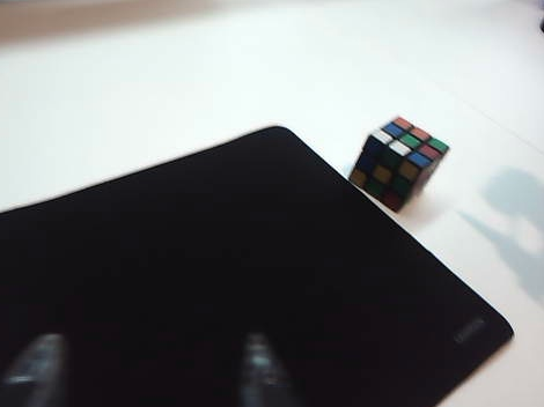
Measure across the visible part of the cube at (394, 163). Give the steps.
Actual size ≈ 7.9 cm
Edge pixels: (373, 195), (419, 127)
Size in the image = √((419 - 373)² + (195 - 127)²) = 82 px
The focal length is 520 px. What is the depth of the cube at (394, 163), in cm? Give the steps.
Depth = focal length × actual size / size in the image = 520 × 7.9 / 82 = 50.1 cm
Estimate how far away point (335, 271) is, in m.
0.429
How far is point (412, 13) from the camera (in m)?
0.884
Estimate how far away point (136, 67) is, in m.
0.613
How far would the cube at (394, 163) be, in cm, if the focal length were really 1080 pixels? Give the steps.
Depth = focal length × actual size / size in the image = 1080 × 7.9 / 82 = 104.0 cm
